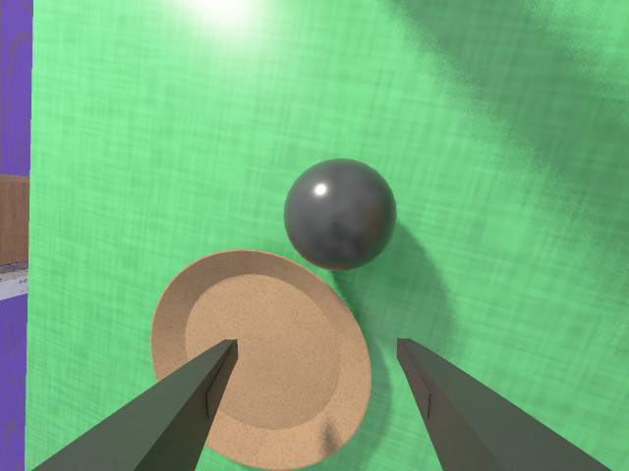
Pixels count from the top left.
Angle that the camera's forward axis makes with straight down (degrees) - 14°
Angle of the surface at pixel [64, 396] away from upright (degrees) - 90°
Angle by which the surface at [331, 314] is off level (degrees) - 32°
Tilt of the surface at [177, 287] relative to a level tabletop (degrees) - 32°
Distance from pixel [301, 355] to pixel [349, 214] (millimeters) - 117 mm
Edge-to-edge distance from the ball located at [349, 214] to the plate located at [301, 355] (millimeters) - 12 mm
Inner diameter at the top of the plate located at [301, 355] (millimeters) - 154 mm
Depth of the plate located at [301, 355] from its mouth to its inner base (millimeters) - 12 mm
